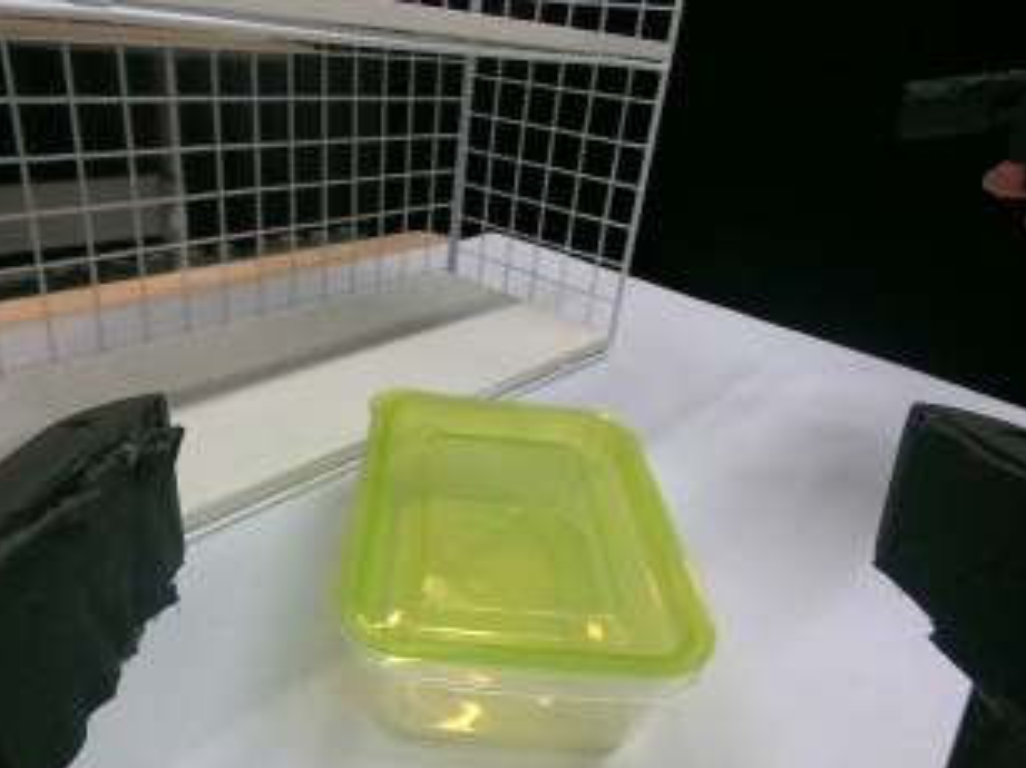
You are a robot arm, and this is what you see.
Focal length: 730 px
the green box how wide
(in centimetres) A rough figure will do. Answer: 11 cm.
